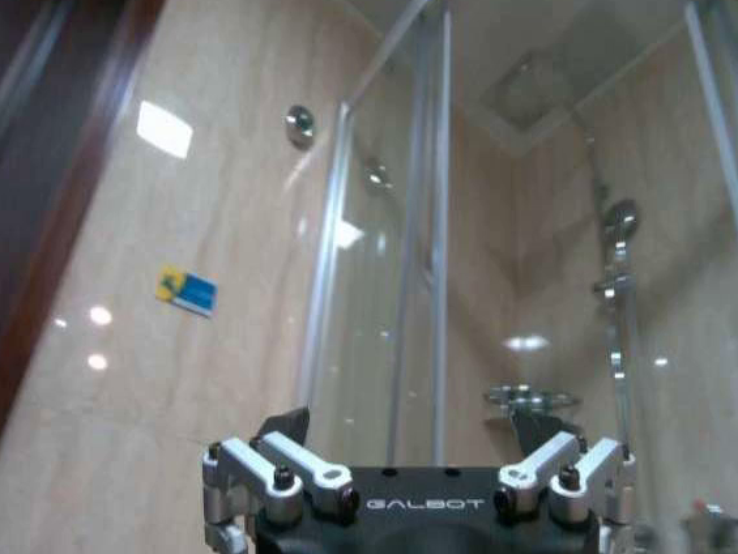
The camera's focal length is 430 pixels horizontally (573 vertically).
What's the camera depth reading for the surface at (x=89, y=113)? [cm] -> 100.5 cm.
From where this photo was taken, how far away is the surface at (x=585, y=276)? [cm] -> 144.3 cm.
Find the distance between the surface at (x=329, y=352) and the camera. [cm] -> 113.7 cm.
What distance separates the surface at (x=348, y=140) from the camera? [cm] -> 133.9 cm.
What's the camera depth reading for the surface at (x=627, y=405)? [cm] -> 121.0 cm.
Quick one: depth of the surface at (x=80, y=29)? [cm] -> 116.2 cm.
